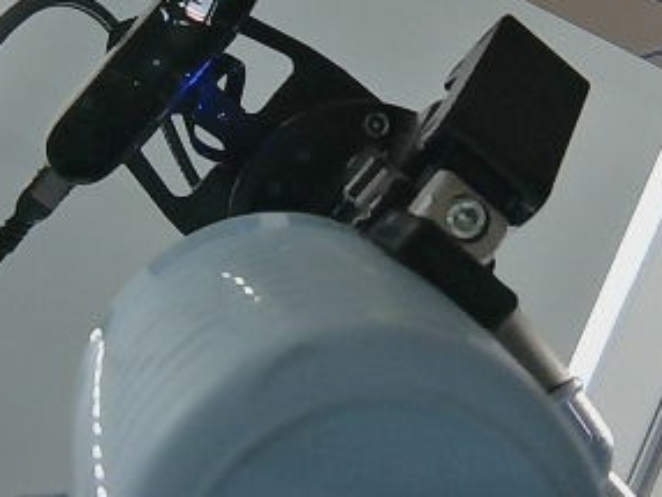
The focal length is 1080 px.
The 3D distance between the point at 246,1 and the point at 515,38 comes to 10 centimetres.
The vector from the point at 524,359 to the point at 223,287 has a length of 29 centimetres.
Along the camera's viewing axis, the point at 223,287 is 16 centimetres out.
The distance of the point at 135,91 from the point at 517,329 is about 19 centimetres.
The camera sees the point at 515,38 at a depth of 24 centimetres.
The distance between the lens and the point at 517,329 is 42 centimetres.
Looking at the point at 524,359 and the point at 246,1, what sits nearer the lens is the point at 246,1.
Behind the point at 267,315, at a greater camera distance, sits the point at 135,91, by 17 centimetres.
